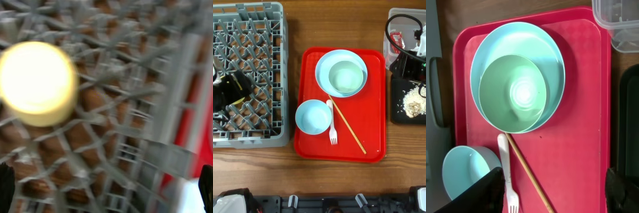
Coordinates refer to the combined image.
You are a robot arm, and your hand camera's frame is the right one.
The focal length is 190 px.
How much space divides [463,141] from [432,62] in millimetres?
171

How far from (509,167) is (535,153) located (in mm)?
59

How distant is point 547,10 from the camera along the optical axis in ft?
1.038

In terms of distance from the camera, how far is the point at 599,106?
0.283 metres

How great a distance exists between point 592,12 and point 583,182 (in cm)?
26.1

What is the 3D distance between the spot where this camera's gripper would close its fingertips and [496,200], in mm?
28

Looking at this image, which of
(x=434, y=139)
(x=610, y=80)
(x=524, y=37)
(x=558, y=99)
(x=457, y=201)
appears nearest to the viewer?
(x=457, y=201)

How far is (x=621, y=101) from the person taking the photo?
0.261 meters

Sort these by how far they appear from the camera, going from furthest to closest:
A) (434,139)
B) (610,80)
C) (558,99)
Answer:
(434,139)
(558,99)
(610,80)

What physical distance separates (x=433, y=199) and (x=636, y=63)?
0.446 meters

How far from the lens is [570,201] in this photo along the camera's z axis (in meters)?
0.313

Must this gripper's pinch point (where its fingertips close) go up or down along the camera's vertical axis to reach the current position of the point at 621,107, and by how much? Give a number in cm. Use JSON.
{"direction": "up", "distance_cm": 3.2}

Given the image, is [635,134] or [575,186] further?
[575,186]

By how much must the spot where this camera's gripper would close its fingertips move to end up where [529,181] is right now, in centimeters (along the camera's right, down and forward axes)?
(-1.6, 10.0, 25.3)

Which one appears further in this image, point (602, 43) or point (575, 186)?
point (575, 186)

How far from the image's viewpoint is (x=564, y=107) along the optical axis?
30.9 cm

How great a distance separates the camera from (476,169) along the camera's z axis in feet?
1.319

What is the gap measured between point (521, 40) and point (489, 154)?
0.210m

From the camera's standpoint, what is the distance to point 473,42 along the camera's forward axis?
1.282 ft

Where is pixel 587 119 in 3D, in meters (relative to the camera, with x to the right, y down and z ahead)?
(0.086, 0.021, 0.293)

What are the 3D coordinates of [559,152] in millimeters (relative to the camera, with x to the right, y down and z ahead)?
(46, 77, 318)

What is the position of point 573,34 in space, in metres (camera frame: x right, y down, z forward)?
(0.065, -0.114, 0.295)

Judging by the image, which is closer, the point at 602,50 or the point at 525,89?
the point at 602,50

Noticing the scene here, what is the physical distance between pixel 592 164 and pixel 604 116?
0.080 metres

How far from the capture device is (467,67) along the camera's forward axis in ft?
1.322

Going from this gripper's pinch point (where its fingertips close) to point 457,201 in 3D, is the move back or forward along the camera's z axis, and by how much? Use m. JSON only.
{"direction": "back", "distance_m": 0.030}

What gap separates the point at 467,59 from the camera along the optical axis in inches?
15.77
